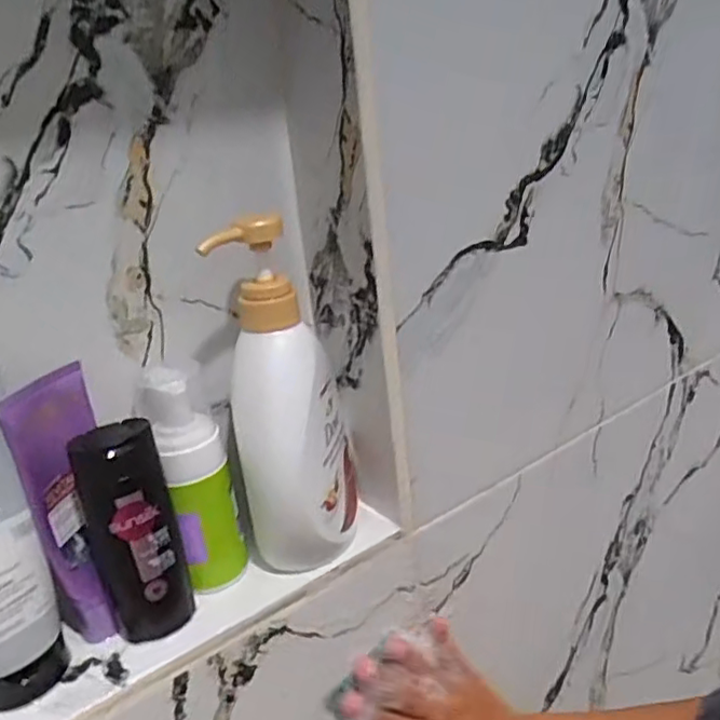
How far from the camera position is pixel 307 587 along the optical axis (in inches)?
16.81

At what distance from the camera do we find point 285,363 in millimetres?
398

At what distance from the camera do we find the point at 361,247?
0.395 meters

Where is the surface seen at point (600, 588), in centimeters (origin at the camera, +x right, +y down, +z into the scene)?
(23.5, 22.3, 65.5)

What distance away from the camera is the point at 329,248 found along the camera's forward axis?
0.426 m

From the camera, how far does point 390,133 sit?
65.1 centimetres

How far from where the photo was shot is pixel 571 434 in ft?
1.842

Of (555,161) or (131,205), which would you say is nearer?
(131,205)

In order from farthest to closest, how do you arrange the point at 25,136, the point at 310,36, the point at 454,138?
1. the point at 454,138
2. the point at 310,36
3. the point at 25,136

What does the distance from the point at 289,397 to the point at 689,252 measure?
41.6cm

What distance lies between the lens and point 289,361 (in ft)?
1.310

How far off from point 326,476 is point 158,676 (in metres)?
0.144

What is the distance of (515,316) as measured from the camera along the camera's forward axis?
0.491 metres

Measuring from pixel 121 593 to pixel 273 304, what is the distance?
7.31 inches

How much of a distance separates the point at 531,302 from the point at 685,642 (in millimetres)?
601

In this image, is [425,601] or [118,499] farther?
[425,601]

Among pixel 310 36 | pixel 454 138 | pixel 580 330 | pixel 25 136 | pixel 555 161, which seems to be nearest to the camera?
pixel 25 136

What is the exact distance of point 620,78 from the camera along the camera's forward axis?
19.55 inches

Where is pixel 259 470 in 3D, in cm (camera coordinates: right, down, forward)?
(-6.0, 6.6, 40.4)

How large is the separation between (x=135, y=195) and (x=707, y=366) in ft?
1.901

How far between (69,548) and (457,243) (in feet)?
2.213

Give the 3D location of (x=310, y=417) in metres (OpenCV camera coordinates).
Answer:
(-0.030, 0.035, 0.409)

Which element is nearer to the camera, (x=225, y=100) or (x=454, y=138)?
(x=225, y=100)
